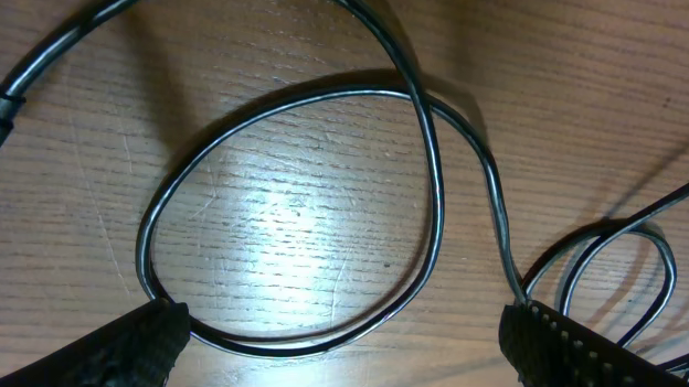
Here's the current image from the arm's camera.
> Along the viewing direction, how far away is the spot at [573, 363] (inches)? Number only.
2.9
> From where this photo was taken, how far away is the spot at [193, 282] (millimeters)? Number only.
145
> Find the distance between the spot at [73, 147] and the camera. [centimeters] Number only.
11.2
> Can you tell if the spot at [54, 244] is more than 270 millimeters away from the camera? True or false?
False.
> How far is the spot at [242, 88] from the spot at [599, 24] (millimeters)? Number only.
122
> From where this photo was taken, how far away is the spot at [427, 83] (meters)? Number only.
0.121
